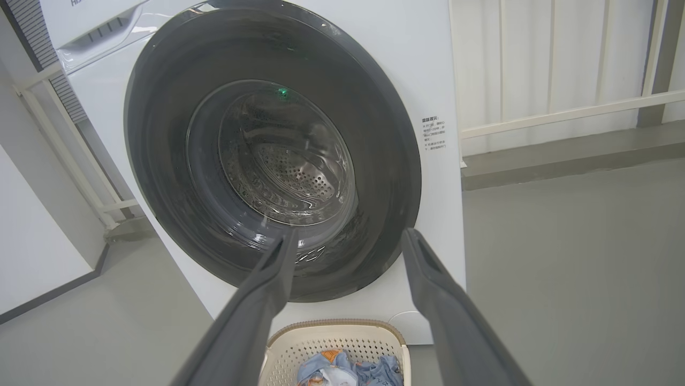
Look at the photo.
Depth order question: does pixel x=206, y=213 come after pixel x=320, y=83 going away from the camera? Yes.
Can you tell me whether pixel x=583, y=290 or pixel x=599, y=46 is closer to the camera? Pixel x=583, y=290.
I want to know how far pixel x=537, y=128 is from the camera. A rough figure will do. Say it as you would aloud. One hundred seventeen centimetres.
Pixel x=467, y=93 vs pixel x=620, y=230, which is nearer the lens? Pixel x=620, y=230.
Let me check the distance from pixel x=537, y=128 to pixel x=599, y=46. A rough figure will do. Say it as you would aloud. Thirty-six centimetres.
